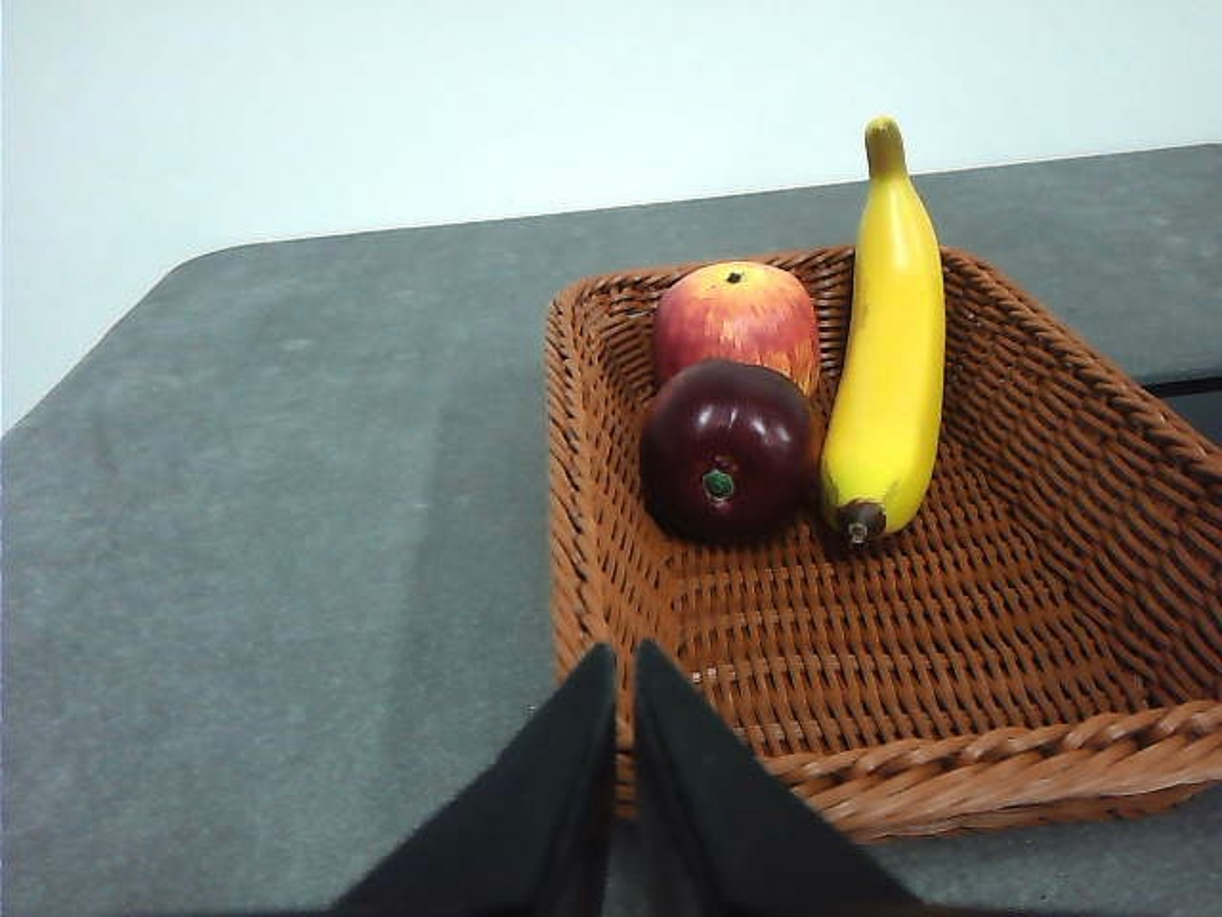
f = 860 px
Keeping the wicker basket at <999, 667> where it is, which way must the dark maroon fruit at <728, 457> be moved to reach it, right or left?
right
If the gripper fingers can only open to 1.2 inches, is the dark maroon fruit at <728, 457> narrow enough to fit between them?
no
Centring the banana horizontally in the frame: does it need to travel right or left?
left
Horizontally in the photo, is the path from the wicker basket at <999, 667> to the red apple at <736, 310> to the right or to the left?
left
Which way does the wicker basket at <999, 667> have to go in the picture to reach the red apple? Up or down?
up
